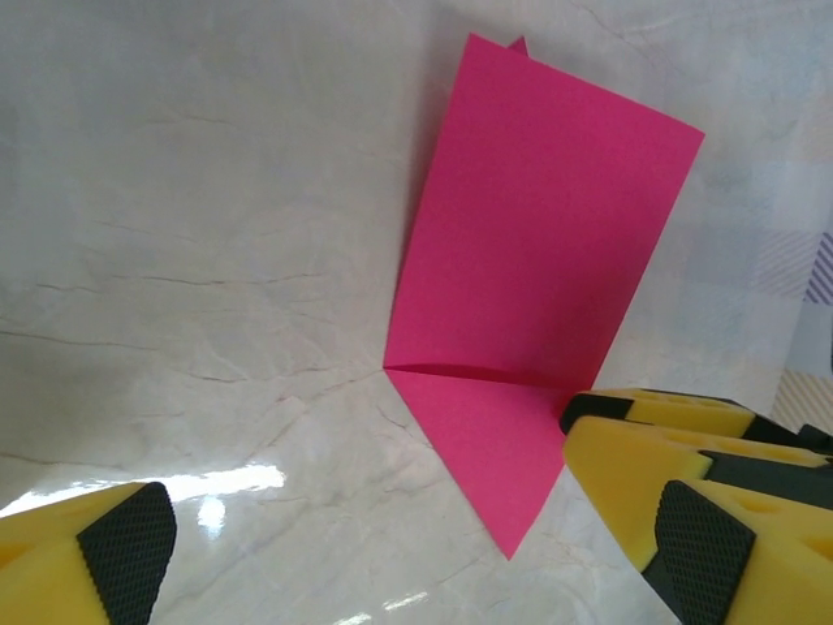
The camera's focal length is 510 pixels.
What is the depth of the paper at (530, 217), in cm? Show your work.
True size ≈ 12.6 cm
Edges: (433, 443), (588, 83)
Size in pixels = √((588 - 433)² + (443 - 83)²) = 392 px
Depth = focal length × true size / size in pixels = 510 × 12.6 / 392 = 16.4 cm
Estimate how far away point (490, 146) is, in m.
0.151
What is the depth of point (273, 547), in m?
0.143
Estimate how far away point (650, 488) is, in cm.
13.3
